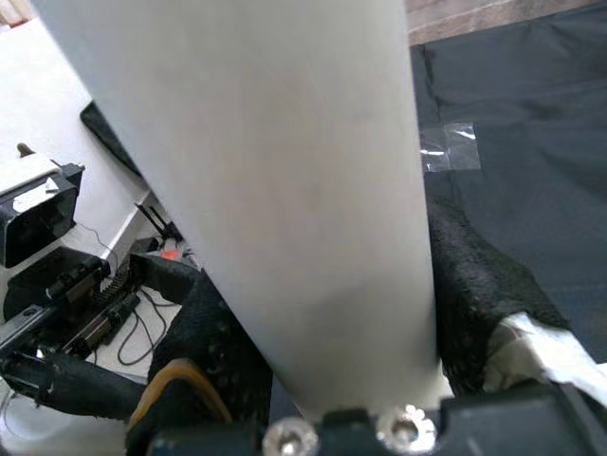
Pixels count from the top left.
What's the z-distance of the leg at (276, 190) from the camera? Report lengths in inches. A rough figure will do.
It's roughly 2 in from the lens.
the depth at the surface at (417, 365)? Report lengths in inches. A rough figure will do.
It's 3 in away.
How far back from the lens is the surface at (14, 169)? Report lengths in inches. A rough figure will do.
The camera is 7 in from the surface at (14, 169).
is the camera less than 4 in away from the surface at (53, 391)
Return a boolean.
false
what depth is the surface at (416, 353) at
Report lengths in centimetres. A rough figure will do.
It's about 7 cm away.
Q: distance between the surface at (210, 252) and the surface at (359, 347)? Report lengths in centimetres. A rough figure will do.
The distance is about 3 cm.
